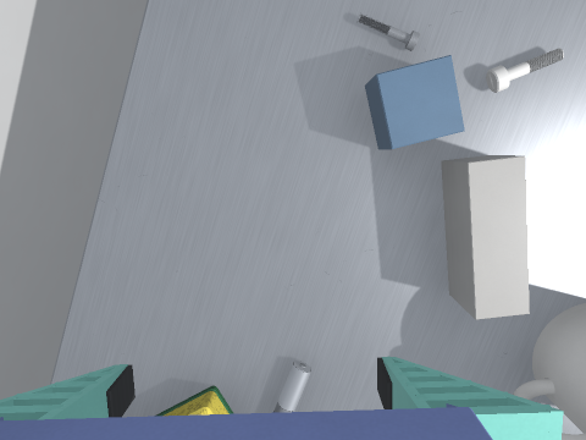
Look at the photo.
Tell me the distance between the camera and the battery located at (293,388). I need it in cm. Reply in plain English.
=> That's 29.4 centimetres.
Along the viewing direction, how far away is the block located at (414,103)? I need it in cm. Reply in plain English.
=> 23.3 centimetres.
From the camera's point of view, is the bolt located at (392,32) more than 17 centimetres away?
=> yep
